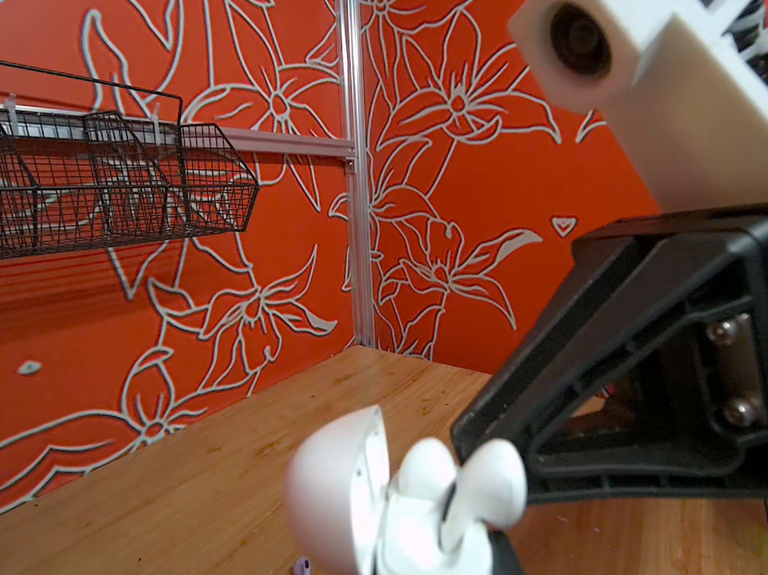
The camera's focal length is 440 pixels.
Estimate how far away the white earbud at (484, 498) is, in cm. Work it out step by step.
Physical size: about 1.3 cm
Edge pixels: (455, 489), (523, 510)
Apparent size = sqrt((523 - 455)^2 + (510 - 489)^2) = 71 px
Depth = focal length * physical size / apparent size = 440 * 1.3 / 71 = 8.1 cm
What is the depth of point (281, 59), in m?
0.753
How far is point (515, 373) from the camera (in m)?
0.120
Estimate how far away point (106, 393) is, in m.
0.582
